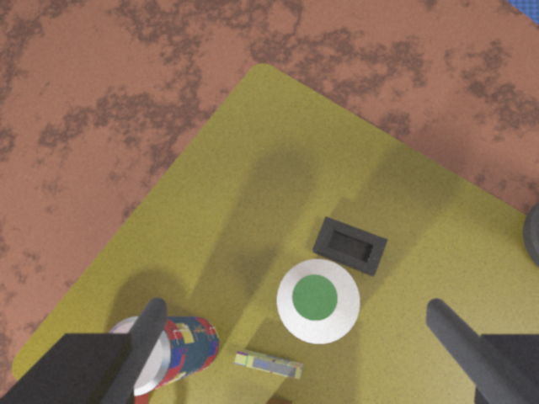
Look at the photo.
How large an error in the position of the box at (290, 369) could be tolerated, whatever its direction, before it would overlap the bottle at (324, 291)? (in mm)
28 millimetres

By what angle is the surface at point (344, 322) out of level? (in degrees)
58°

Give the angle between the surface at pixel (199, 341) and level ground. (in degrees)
90°

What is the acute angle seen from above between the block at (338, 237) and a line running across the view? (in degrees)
23°

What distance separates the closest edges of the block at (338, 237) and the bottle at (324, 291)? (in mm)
13 millimetres

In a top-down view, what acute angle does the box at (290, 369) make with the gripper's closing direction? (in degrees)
12°

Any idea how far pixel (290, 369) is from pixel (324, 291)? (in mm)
133 millimetres

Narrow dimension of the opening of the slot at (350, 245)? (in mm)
18 millimetres

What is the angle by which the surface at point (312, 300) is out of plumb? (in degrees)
90°

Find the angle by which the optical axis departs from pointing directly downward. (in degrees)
18°

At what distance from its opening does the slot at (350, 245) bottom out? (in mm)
12 millimetres

